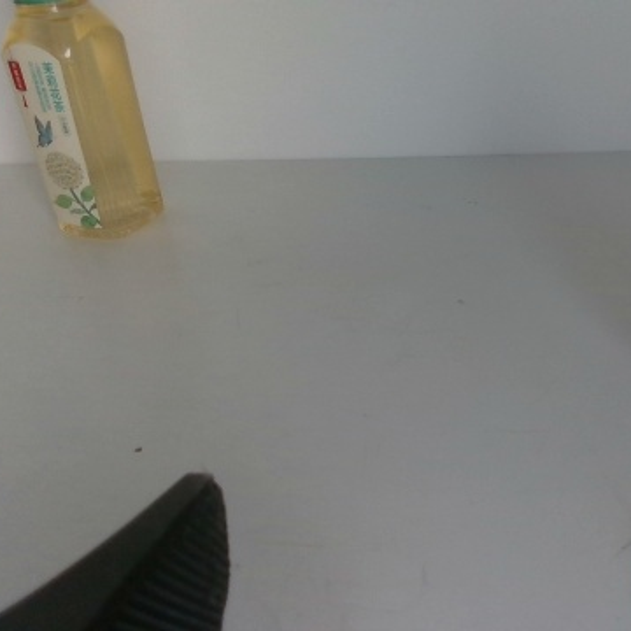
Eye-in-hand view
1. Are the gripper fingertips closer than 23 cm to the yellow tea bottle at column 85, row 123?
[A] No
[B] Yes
A
